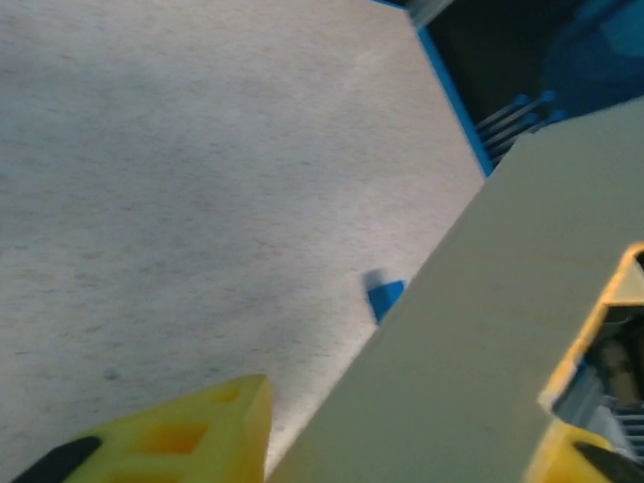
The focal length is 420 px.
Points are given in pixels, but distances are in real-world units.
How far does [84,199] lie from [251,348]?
0.565 feet

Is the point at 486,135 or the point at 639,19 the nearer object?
the point at 639,19

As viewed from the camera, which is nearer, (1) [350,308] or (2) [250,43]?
(1) [350,308]

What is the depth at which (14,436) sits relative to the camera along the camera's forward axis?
240mm

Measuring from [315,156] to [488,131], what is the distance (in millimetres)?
444

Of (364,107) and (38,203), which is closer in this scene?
(38,203)

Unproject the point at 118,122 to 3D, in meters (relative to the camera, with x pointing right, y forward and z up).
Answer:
(-0.169, 0.347, 0.099)

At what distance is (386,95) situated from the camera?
2.032 feet

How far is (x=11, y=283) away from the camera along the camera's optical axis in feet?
0.868

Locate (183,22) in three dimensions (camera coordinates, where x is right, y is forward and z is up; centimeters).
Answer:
(-14.2, 42.7, 22.5)

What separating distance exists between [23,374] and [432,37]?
835 mm

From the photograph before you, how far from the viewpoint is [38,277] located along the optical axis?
0.901 ft

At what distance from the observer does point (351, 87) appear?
1.868 ft

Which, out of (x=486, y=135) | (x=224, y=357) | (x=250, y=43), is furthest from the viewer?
(x=486, y=135)

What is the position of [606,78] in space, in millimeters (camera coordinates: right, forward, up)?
(438, 625, 251)

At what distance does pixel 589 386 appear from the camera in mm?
688

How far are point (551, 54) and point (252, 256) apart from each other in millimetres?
618

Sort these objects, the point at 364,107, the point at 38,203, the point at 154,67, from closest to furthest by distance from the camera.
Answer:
the point at 38,203, the point at 154,67, the point at 364,107

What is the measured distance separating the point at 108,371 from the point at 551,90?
744 millimetres

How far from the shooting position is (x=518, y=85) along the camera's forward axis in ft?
2.343

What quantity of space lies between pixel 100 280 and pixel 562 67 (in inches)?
28.72

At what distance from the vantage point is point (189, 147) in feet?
1.246

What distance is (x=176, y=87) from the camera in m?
0.394
